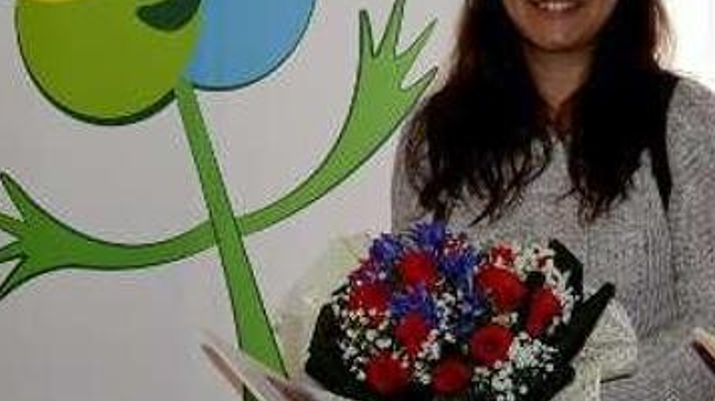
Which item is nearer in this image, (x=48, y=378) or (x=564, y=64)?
(x=564, y=64)

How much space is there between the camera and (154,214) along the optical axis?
2988 millimetres

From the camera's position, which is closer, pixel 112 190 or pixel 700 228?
pixel 700 228

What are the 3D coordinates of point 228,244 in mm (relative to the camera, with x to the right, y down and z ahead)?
(-252, 86, 2945)

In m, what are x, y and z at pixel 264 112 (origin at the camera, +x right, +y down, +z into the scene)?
(-0.18, -0.17, 2.90)

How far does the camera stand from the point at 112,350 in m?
3.05

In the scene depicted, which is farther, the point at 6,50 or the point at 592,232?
the point at 6,50

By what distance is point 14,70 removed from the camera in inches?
119

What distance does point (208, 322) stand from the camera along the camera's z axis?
2981mm

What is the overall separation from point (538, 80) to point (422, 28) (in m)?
0.53

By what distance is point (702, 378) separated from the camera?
207 centimetres

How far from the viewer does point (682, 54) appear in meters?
3.80

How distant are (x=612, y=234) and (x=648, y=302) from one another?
0.11 m

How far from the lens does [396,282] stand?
1.89 meters

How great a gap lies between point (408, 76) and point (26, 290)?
91 centimetres

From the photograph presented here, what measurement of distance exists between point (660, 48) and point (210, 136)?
999 mm

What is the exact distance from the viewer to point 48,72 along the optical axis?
301cm

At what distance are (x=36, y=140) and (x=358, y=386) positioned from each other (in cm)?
139

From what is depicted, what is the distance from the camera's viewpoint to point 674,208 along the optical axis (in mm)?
2090

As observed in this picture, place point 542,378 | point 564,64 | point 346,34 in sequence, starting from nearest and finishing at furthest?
1. point 542,378
2. point 564,64
3. point 346,34

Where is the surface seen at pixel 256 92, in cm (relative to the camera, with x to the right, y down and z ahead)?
(-20, -21, 291)

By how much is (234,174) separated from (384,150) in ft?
1.01

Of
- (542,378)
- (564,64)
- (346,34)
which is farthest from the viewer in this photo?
(346,34)
